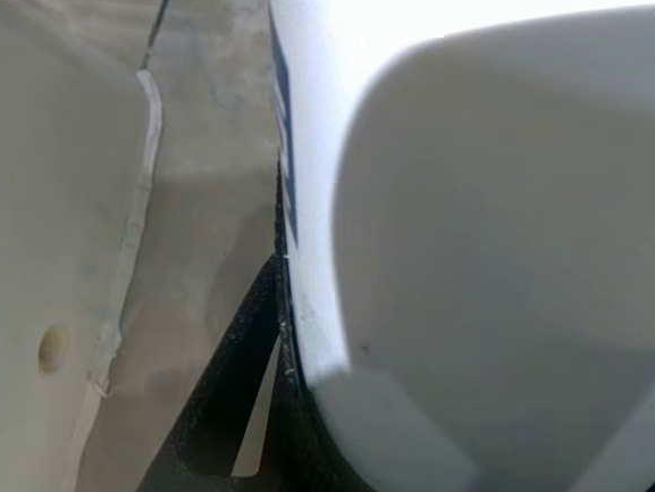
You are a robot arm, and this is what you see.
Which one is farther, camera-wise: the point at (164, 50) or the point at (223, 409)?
point at (164, 50)
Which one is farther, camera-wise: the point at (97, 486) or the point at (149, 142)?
point at (149, 142)
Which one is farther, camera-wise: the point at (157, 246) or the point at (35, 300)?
point at (157, 246)
